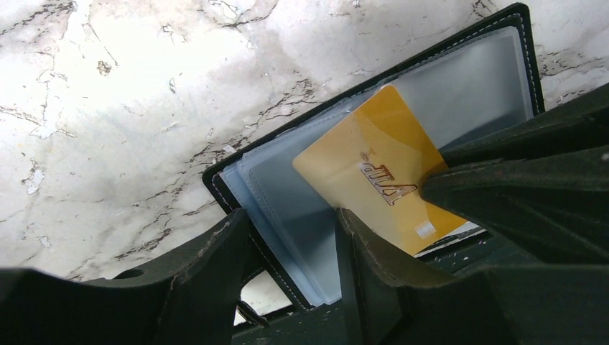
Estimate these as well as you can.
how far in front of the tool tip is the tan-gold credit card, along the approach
13 mm

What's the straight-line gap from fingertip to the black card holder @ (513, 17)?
139 mm

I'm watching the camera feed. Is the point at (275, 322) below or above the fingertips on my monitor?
below

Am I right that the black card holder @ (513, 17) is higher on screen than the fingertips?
yes

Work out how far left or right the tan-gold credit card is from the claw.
right: 34 mm

